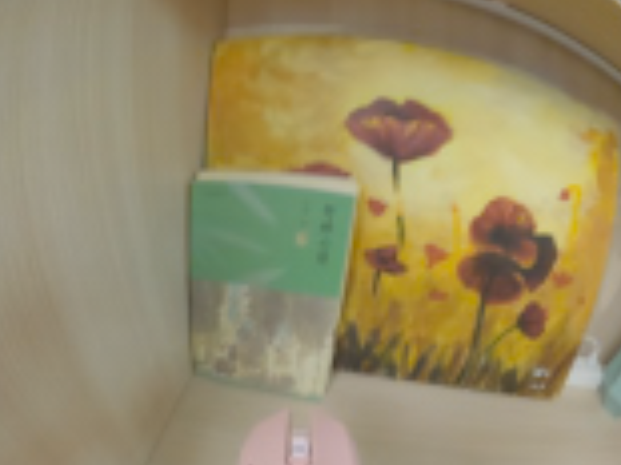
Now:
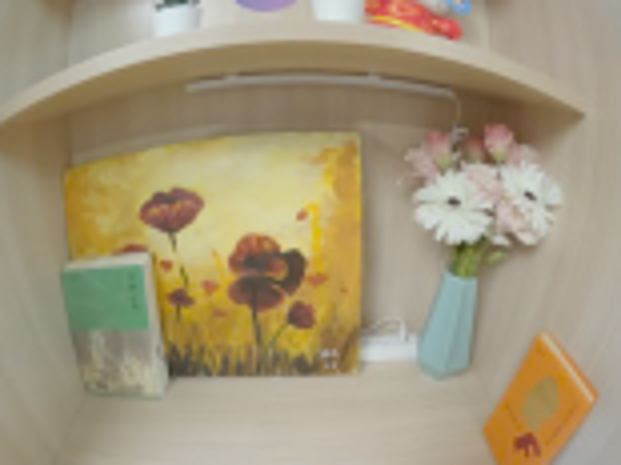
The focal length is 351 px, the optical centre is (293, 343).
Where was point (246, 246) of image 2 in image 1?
[497, 212]
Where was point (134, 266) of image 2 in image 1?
[339, 195]
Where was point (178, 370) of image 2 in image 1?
[347, 363]
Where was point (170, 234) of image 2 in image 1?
[394, 163]
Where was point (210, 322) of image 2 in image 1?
[420, 304]
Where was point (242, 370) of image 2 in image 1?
[438, 377]
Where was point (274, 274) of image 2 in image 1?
[521, 259]
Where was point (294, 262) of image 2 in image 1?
[545, 251]
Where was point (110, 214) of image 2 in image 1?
[292, 111]
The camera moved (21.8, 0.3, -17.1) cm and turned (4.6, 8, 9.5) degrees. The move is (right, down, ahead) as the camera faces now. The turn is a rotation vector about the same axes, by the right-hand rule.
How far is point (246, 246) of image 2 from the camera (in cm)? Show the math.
Same point in image 1: (497, 212)
Lens distortion: too large to triangulate
Estimated depth ≈ 51.3 cm
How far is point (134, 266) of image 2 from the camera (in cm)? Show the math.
Same point in image 1: (339, 195)
Lens distortion: too large to triangulate
Estimated depth ≈ 48.5 cm
